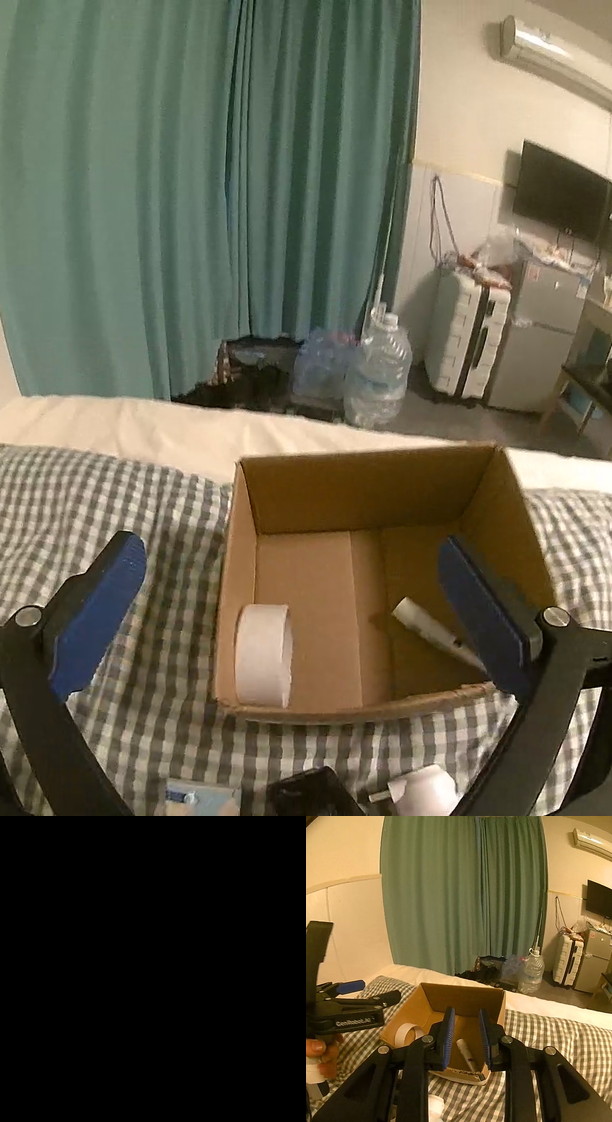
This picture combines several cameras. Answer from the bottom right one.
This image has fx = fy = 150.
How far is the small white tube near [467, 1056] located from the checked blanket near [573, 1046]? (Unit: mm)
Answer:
Just about 259 mm.
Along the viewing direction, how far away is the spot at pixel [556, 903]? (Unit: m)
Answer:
The camera is 1.466 m from the spot at pixel [556, 903].
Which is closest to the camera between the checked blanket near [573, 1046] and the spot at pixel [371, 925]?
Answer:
It looks like the checked blanket near [573, 1046] is nearer.
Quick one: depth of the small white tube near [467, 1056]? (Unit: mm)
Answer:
Around 273 mm.
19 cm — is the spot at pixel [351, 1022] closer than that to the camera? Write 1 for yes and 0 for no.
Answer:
1
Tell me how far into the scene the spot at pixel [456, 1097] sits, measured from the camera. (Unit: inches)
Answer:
Around 8.1 in.
